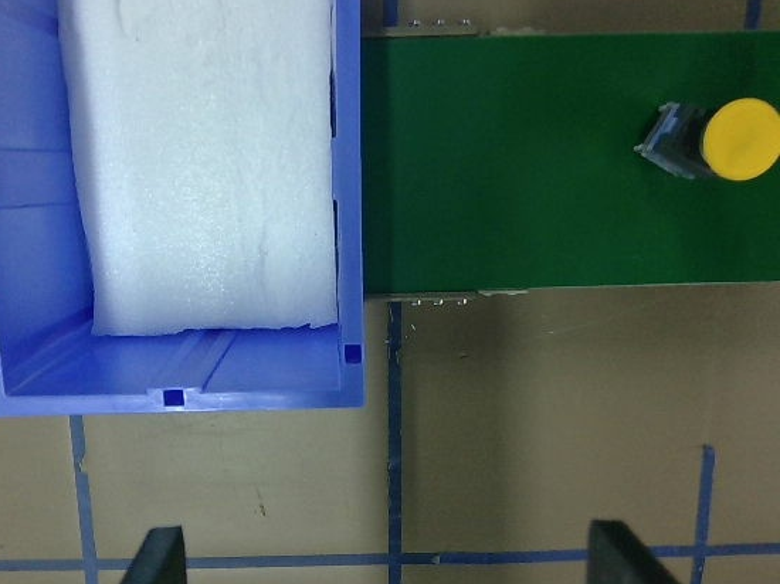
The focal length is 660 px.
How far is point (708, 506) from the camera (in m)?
0.511
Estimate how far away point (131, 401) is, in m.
0.345
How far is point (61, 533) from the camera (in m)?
0.516
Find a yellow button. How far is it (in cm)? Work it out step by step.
Location: (741, 145)
Edges: (741, 99), (741, 180)
Size in the image = 180 - 99 = 81 px
Actual size ≈ 3.9 cm
Depth = focal length × actual size / size in the image = 660 × 3.9 / 81 = 31.8 cm
